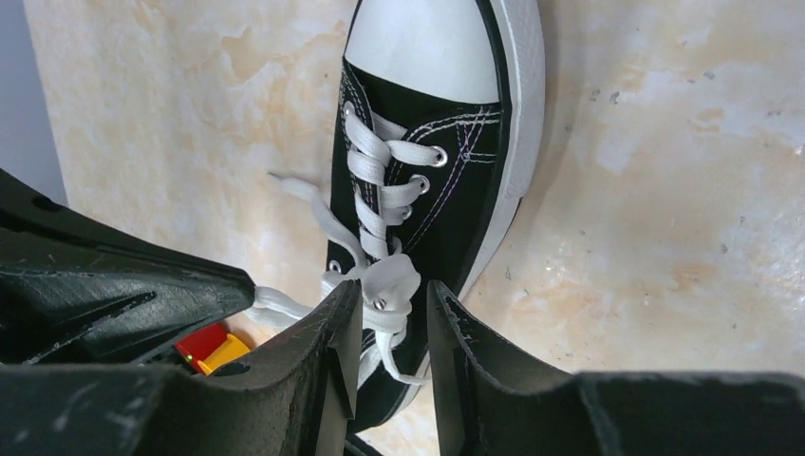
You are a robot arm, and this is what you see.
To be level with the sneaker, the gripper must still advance 5.2 cm.
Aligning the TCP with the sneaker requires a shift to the right.
